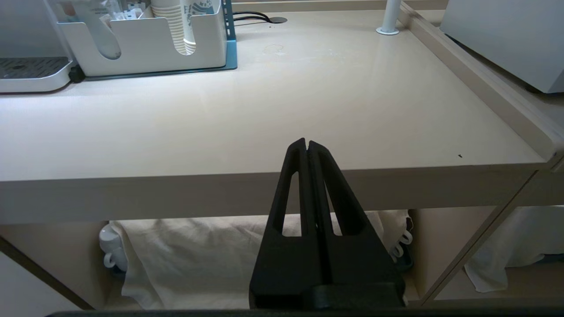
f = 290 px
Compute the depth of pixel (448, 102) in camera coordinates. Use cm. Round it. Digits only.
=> 48
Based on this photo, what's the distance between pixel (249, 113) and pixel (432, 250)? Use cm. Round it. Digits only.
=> 53
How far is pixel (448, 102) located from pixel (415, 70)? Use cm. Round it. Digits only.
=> 12
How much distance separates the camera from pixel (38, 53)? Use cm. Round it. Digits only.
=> 57
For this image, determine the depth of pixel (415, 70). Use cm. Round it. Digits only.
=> 57
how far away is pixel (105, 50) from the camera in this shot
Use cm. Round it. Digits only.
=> 53
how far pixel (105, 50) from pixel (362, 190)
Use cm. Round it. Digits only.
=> 52
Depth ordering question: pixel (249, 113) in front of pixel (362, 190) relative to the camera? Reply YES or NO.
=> NO
